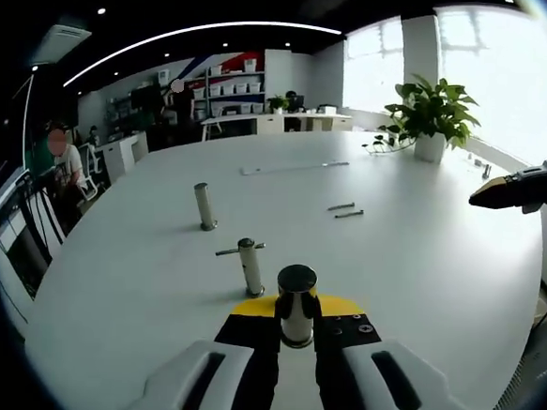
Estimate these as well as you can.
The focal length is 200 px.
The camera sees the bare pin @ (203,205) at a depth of 25.6 cm.
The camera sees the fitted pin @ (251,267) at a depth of 15.4 cm.
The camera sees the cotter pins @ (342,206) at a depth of 31.3 cm.
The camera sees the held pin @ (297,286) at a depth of 9.2 cm.
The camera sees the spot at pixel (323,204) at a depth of 32.7 cm.
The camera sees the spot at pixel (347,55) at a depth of 317.5 cm.
